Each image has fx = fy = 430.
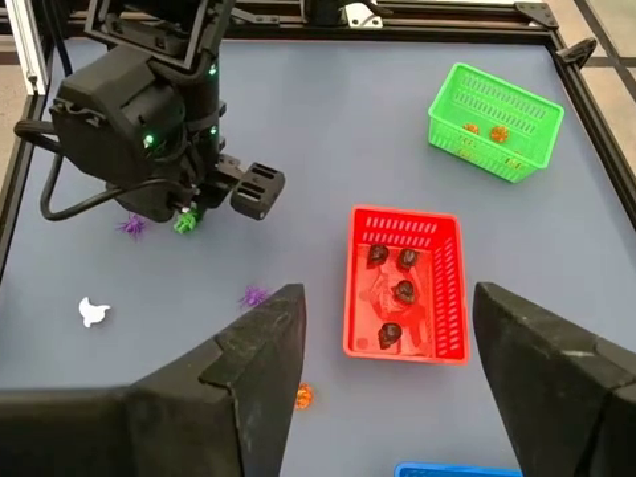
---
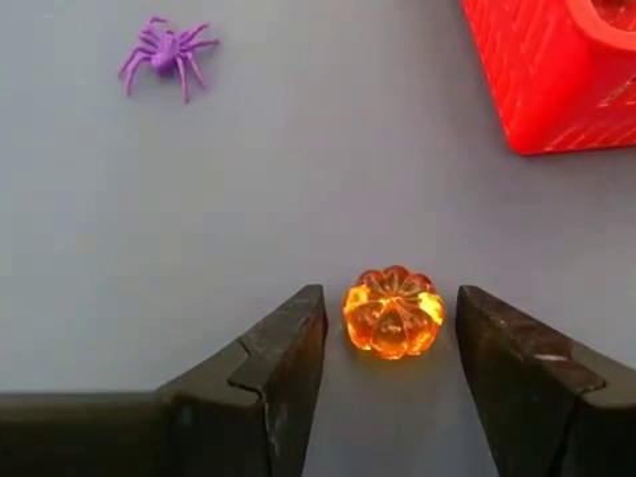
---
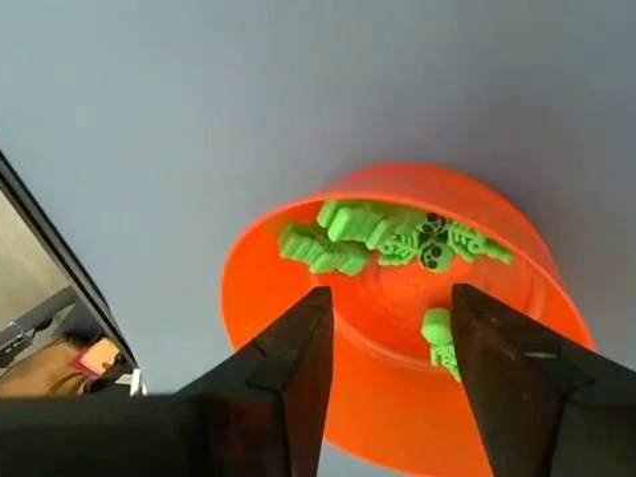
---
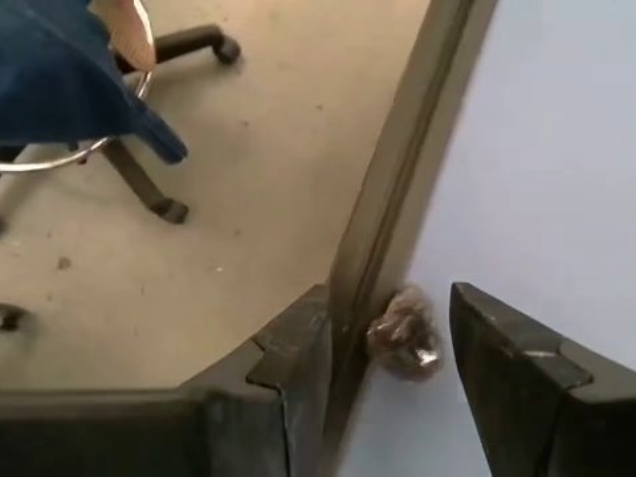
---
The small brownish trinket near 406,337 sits 4.8 in from the camera.
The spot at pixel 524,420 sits 2.7 in from the camera.
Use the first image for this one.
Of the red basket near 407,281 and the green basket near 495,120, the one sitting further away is the green basket.
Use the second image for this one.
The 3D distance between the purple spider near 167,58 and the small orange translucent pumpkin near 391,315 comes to 4.2 in.
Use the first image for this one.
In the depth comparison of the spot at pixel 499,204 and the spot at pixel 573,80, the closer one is the spot at pixel 499,204.
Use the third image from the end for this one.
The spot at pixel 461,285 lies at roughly 4.4 in from the camera.
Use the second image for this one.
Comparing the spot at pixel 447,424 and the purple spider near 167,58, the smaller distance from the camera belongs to the spot at pixel 447,424.
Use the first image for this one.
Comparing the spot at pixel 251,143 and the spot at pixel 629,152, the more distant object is the spot at pixel 629,152.
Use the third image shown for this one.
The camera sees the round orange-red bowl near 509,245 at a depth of 3.8 in.
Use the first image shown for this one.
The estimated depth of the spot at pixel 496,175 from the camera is 21.4 in.
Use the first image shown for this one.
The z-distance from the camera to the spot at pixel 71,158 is 11.9 in.
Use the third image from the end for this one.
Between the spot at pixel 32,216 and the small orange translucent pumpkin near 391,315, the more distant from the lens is the spot at pixel 32,216.
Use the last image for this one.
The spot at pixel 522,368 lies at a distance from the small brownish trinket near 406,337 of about 2.1 in.
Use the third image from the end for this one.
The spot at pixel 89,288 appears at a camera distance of 4.5 in.
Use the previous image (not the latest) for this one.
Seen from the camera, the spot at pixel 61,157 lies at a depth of 8.6 in.
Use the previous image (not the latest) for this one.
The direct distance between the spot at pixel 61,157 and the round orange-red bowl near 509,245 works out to 8.4 in.
